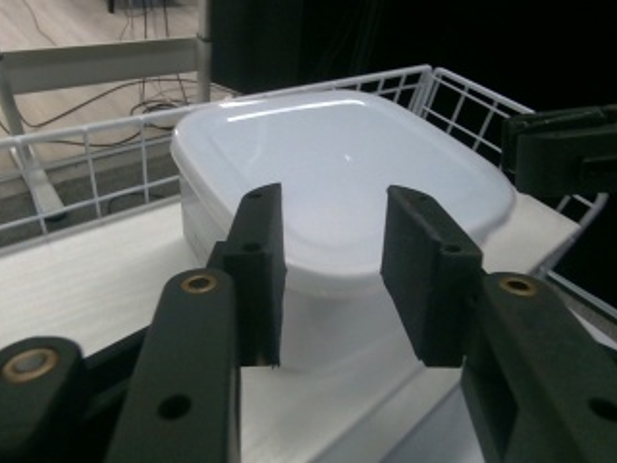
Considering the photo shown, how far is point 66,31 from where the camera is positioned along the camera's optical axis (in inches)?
88.71

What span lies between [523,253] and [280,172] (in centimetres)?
16.4

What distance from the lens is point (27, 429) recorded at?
1.83 inches

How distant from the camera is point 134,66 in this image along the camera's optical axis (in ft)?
4.464

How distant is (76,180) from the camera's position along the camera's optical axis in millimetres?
1597

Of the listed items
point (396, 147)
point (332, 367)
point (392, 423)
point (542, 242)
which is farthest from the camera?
point (392, 423)

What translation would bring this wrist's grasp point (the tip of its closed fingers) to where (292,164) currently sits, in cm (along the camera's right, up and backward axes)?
(-1.6, 3.1, -6.8)

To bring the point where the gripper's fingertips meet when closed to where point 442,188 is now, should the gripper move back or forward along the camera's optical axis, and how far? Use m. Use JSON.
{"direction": "forward", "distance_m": 0.069}

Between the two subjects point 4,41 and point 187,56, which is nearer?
point 187,56

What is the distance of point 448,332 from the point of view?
8.2cm

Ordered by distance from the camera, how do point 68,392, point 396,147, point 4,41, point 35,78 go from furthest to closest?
point 4,41
point 35,78
point 396,147
point 68,392

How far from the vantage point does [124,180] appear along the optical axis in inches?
63.05

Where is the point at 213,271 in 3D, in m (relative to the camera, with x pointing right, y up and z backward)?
(-0.018, -0.007, -0.079)

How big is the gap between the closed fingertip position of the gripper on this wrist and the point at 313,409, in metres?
0.079

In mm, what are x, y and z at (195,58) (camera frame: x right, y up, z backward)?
(-370, 566, -1368)

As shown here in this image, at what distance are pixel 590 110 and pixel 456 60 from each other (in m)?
0.735

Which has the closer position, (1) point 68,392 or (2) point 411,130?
(1) point 68,392

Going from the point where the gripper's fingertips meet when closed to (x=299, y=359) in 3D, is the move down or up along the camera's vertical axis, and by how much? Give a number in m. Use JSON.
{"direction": "down", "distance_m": 0.048}

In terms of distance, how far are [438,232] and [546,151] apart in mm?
98

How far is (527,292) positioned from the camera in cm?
7.1

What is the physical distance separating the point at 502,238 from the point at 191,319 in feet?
0.781

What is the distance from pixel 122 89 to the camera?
200.9cm

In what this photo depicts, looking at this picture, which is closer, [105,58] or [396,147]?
[396,147]

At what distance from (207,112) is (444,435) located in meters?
0.337

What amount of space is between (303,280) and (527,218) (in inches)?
8.17

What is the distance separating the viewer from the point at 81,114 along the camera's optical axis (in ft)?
5.860

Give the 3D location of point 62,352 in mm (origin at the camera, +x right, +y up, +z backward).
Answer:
(-34, -17, -58)
